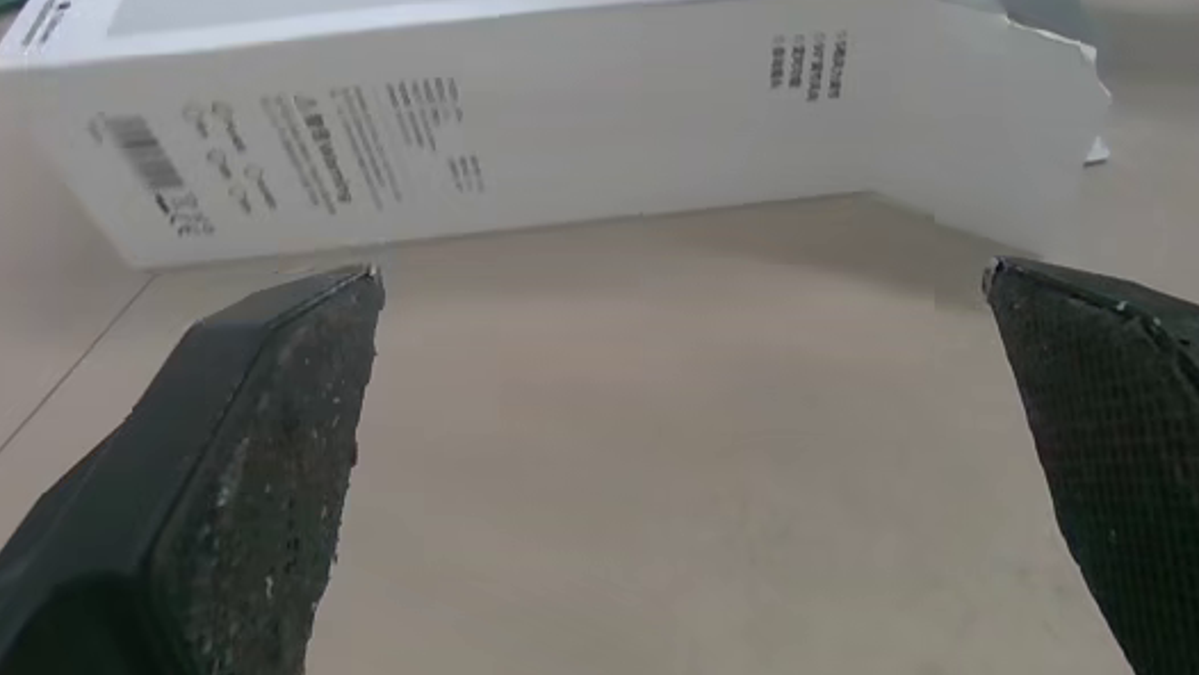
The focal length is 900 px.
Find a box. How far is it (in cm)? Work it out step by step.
Location: (356, 30)
Edges: (9, 32), (1003, 14)
Apparent size = sqrt((1003 - 9)**2 + (32 - 14)**2) = 994 px
Actual size ~ 26.6 cm
Distance = focal length * actual size / apparent size = 900 * 26.6 / 994 = 24.1 cm
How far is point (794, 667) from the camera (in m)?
0.19
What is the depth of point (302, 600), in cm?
7.5
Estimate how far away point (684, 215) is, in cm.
29.6
